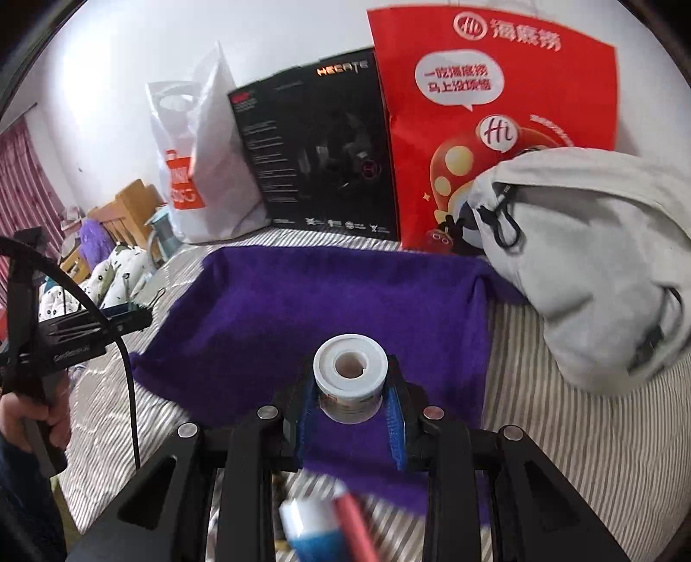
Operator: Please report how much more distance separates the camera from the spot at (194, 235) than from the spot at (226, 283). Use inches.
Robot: 3 inches
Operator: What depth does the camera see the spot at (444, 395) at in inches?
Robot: 7 inches
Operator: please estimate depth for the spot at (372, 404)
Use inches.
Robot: 4 inches
